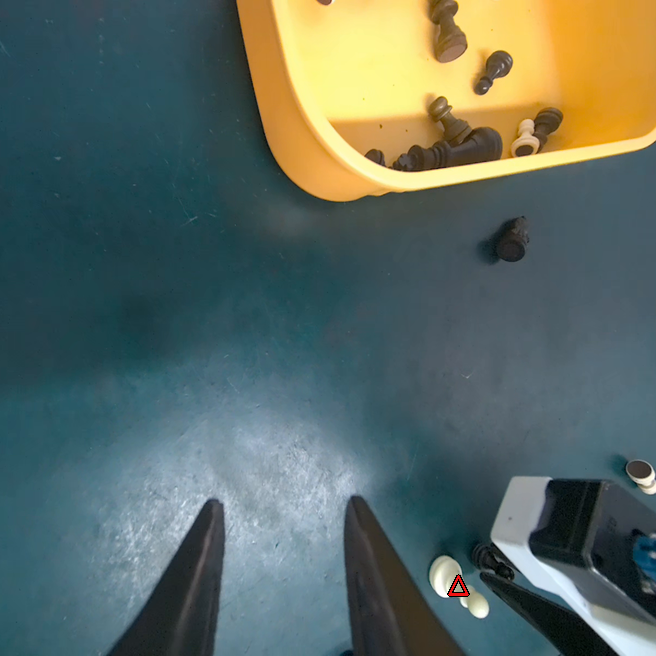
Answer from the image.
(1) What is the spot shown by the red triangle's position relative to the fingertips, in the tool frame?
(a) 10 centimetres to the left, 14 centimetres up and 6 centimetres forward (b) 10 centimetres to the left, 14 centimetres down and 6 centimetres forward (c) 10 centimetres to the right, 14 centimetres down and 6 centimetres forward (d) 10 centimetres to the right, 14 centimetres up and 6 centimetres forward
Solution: c
